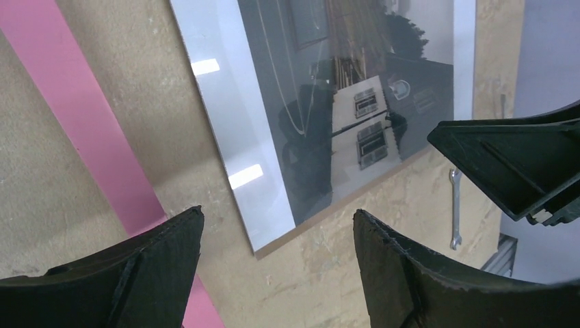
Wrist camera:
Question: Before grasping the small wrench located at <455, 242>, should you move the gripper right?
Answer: Yes.

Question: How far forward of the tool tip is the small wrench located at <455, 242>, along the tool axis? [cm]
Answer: ~11.1 cm.

